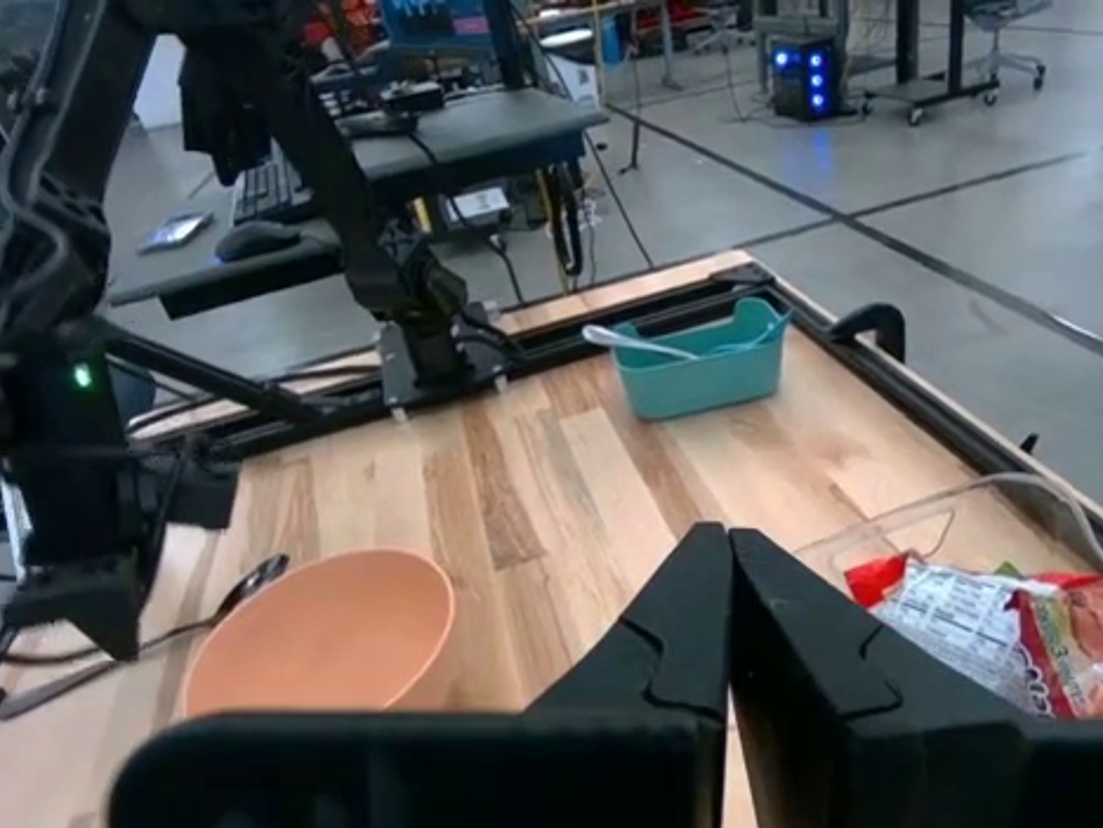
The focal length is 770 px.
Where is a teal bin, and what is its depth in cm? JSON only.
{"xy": [675, 388], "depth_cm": 67.8}
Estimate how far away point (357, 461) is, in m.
0.72
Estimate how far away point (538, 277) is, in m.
3.25
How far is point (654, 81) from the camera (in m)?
6.19
